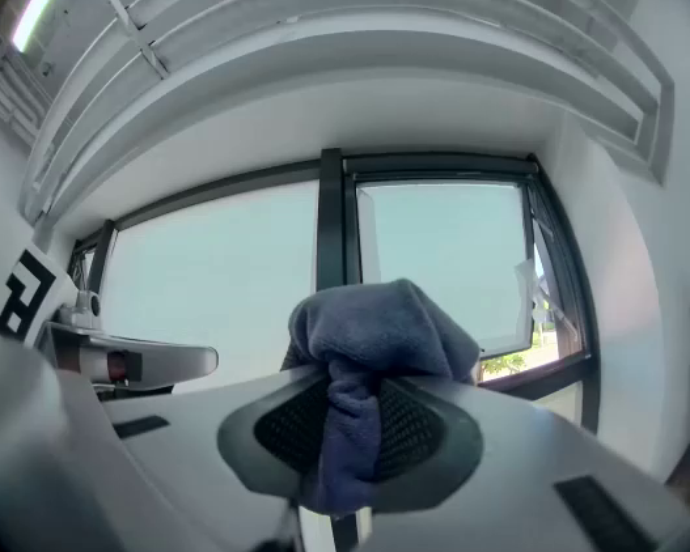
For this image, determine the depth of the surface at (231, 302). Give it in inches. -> Roughly 31.5in.
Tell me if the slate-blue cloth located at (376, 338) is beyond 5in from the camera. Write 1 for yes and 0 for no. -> 0
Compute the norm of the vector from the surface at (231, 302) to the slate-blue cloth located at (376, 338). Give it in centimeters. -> Roughly 88.7cm.
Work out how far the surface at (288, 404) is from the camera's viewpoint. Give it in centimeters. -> Roughly 6.9cm.
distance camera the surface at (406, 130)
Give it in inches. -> Roughly 23.4in.
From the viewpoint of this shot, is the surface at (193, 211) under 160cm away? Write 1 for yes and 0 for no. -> 1
